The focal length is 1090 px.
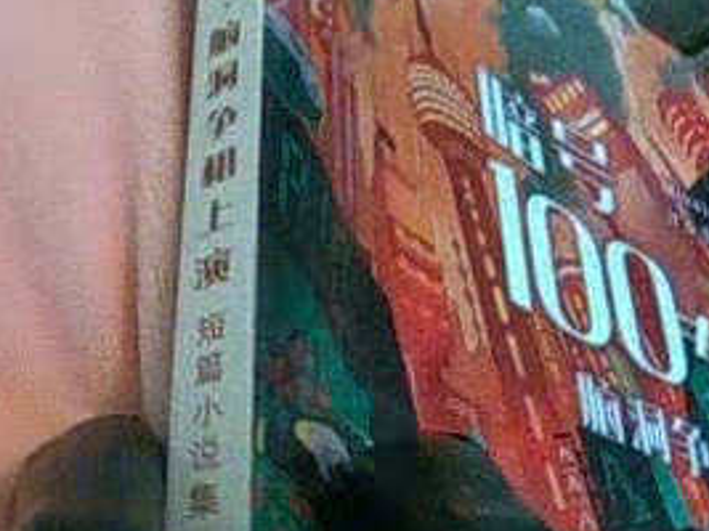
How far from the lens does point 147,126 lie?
118 mm

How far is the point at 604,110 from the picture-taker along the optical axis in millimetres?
198

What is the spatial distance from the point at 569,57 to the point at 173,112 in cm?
9.8

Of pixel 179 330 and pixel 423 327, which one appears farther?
pixel 423 327

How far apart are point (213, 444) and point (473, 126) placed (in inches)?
3.30

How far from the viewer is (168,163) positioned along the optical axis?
11.6 cm

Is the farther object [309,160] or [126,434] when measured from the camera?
[309,160]

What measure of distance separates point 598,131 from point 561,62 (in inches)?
0.53

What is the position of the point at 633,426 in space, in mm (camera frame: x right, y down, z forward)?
(38, 23, 156)

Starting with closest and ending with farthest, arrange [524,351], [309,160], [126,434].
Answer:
1. [126,434]
2. [309,160]
3. [524,351]

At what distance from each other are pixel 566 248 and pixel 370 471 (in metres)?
0.083

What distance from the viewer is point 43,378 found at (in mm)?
99

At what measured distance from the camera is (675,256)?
0.190 metres

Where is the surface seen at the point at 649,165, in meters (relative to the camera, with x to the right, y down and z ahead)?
(0.050, -0.017, 0.200)

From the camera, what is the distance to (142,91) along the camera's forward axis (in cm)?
12.0

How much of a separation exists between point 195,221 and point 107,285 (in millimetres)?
11

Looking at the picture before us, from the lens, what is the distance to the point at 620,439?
15.2cm

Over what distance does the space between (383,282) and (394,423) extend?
0.018 m

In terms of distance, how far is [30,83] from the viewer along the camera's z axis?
0.380 feet

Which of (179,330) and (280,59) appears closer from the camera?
(179,330)

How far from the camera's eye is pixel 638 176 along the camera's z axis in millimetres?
195

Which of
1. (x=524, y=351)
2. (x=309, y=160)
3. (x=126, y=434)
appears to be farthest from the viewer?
(x=524, y=351)

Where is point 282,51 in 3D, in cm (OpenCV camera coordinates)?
(-0.8, -2.4, 12.5)
